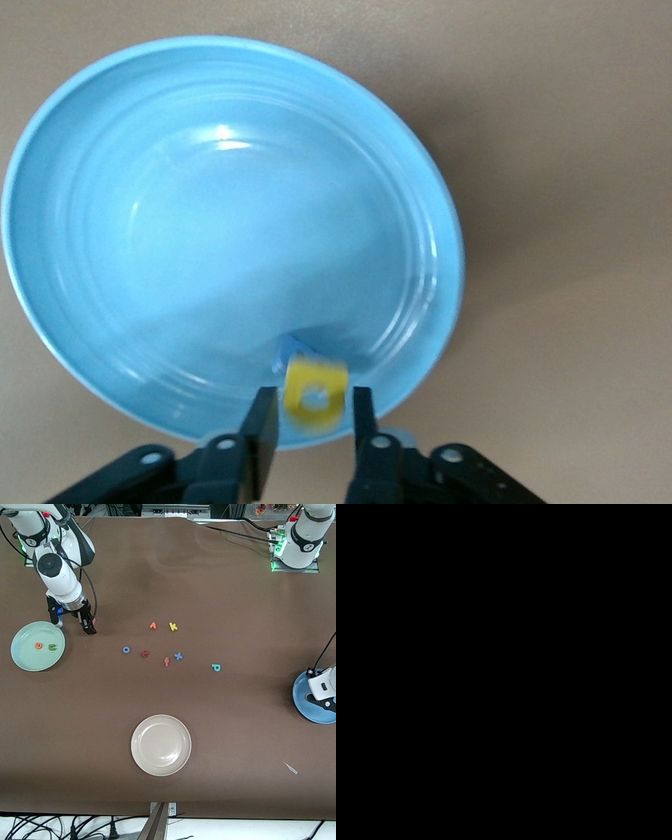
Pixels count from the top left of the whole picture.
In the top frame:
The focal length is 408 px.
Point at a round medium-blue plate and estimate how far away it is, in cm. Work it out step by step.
Position in the image: (94, 177)
Edges: (7, 267), (452, 201)
Size in pixels = √((452 - 7)² + (267 - 201)²) = 450 px
True size ≈ 19.0 cm
Distance = focal length · true size / size in pixels = 408 · 19.0 / 450 = 17.2 cm
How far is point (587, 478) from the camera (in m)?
0.256
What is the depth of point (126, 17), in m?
0.157
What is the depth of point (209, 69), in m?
0.154
